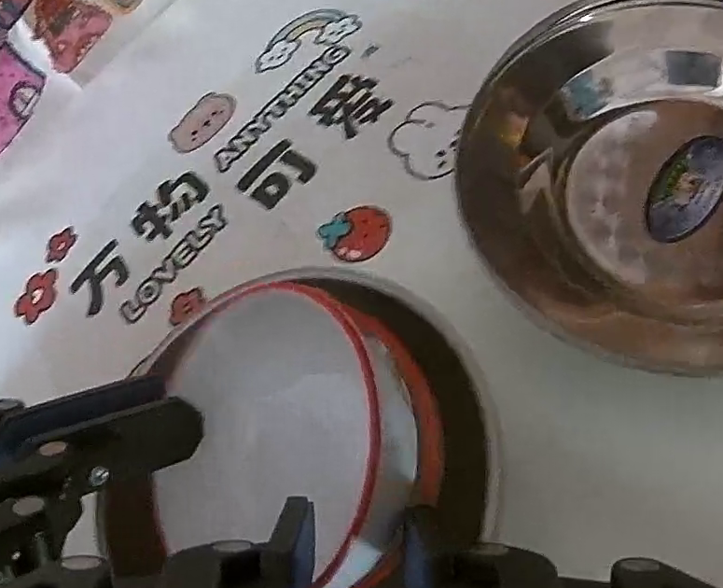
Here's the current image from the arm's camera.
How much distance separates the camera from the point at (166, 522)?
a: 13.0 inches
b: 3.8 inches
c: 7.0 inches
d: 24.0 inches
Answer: c
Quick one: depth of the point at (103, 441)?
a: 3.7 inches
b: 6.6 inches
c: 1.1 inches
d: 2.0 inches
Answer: b
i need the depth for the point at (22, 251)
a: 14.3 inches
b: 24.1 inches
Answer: a
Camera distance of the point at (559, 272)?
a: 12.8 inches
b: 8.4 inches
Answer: b
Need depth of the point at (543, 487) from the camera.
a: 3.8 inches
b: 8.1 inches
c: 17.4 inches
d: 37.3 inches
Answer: b
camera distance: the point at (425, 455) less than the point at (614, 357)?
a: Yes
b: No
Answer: a
